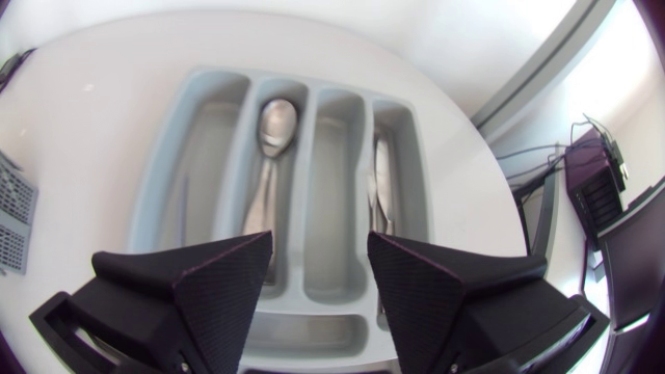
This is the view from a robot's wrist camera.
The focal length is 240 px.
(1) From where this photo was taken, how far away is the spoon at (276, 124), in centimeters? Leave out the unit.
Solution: 25.8
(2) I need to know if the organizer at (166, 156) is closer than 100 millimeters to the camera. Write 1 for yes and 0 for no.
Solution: 0
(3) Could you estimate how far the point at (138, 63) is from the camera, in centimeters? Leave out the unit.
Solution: 28.7
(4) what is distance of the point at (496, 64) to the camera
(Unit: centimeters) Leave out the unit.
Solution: 48.5
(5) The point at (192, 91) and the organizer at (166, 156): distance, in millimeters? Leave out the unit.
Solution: 85
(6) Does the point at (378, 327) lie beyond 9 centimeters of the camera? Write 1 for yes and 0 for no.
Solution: 1
